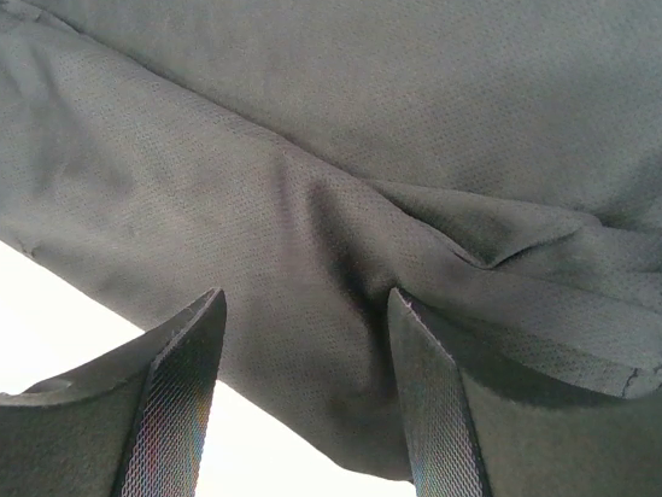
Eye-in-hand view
Between the point at (62, 237) and the point at (486, 352), the one closer to the camera is the point at (486, 352).
The estimated depth of the point at (375, 113) from the camera is 136 mm.
Relative to the camera, the point at (109, 292) sits at a depth of 185 mm.
From the lens, the point at (81, 117) is about 170 mm away.
The point at (482, 268) appears at a camera distance of 134 mm.
